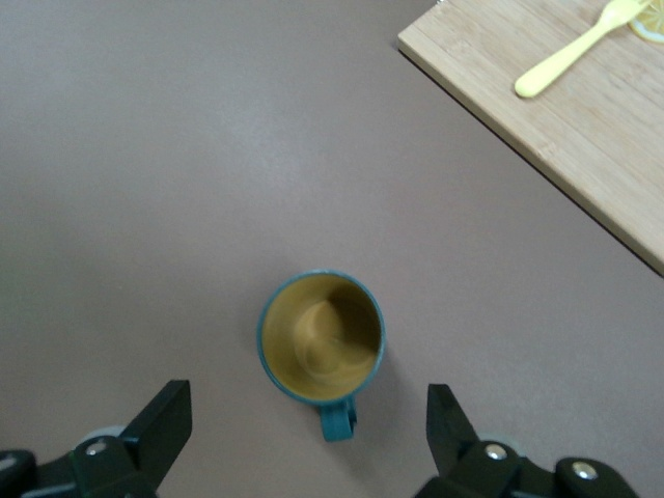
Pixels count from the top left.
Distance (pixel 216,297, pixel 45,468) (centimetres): 26
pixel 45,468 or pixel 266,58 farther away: pixel 266,58
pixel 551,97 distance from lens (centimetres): 36
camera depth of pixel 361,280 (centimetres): 36
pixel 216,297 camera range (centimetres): 36
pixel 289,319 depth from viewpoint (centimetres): 32
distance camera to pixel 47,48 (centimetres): 47
